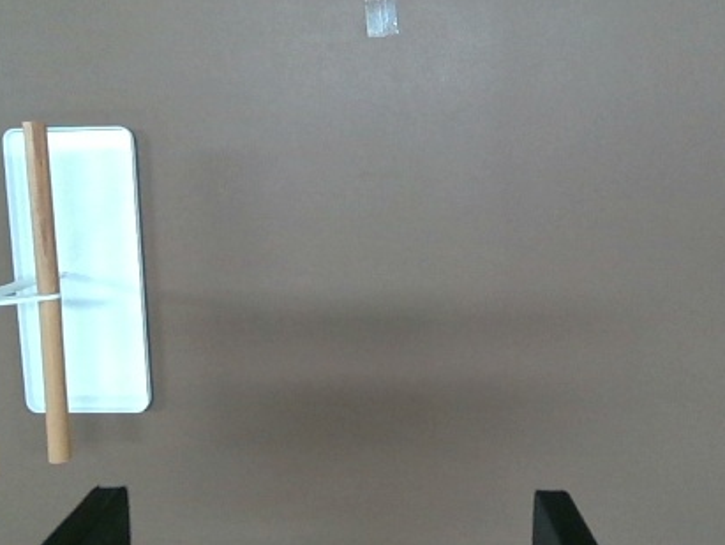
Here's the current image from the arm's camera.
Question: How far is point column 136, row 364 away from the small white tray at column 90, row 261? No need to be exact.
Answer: Around 9 cm, point to point.

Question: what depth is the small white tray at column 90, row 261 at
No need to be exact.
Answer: 57 cm from the camera.

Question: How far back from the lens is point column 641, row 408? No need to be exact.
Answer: It's 57 cm away.

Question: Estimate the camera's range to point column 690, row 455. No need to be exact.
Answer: Estimated at 58 cm.

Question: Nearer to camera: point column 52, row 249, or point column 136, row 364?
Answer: Point column 52, row 249 is in front.

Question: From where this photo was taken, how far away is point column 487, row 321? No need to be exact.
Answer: About 57 cm from the camera.

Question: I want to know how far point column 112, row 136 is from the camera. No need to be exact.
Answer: Close to 55 cm.

